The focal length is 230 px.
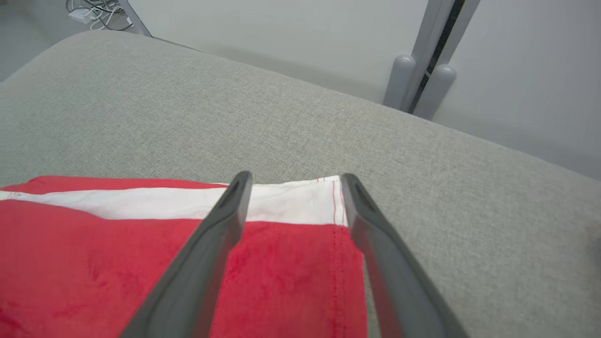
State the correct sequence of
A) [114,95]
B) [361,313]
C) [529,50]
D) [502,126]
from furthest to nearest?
[502,126] → [529,50] → [114,95] → [361,313]

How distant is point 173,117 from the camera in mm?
242

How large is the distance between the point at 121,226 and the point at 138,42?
1.064 feet

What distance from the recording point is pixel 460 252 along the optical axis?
15.1 centimetres

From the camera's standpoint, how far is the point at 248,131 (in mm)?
223

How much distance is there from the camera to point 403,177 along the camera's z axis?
0.185 metres

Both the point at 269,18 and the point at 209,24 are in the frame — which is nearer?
the point at 269,18

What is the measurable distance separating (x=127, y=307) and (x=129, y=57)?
1.111ft

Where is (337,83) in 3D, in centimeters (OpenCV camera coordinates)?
(9.1, -19.9, 55.3)

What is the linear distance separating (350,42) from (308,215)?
415 millimetres

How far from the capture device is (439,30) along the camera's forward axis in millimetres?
364

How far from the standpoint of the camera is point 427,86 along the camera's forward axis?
0.441 metres

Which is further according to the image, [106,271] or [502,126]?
[502,126]

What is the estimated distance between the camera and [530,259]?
0.145m

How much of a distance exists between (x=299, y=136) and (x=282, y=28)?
413 mm

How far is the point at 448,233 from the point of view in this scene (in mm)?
158

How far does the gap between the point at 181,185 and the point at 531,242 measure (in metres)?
0.264

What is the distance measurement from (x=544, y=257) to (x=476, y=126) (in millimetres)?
399

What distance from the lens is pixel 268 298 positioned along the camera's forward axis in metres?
0.138

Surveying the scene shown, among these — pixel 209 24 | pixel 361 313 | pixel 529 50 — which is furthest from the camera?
pixel 209 24

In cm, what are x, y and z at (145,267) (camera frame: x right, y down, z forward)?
(-10.0, 6.7, 14.7)

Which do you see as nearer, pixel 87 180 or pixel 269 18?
pixel 87 180

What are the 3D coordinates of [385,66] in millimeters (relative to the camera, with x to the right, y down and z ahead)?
(171, -197, 455)
